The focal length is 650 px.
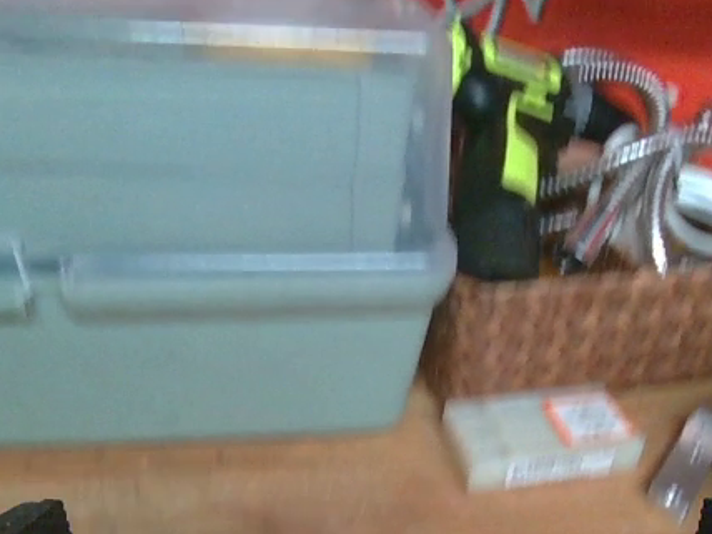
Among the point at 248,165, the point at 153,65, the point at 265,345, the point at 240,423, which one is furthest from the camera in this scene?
the point at 240,423

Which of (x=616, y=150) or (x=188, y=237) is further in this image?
(x=616, y=150)

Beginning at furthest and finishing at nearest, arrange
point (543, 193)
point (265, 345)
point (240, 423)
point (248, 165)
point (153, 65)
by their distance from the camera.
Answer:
1. point (543, 193)
2. point (240, 423)
3. point (265, 345)
4. point (248, 165)
5. point (153, 65)

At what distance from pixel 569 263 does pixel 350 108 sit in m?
0.17

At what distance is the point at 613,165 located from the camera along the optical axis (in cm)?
39.0

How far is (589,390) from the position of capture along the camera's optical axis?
0.36 m

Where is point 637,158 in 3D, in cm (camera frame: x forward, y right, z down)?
(38.8, 17.0, -6.5)

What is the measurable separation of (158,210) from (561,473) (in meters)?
0.23

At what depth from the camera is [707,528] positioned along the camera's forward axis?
0.09 meters

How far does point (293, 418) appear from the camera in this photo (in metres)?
0.33

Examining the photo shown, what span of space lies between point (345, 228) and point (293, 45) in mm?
78

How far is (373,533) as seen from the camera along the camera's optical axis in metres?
0.29

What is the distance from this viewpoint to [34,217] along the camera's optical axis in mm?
268

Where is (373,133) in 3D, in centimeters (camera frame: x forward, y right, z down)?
(26.9, 0.7, -5.4)

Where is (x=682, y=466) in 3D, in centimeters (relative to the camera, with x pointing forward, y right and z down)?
(32.6, 17.1, 10.4)

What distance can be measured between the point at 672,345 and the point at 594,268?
6.2 cm

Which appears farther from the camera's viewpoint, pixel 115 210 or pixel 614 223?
pixel 614 223

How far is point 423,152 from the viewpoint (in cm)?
28.2

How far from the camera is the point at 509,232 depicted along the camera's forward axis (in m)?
0.34

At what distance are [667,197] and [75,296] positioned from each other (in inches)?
13.99

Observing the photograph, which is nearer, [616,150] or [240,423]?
[240,423]

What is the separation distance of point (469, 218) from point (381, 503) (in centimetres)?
15.4

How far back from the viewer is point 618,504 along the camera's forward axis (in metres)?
0.31
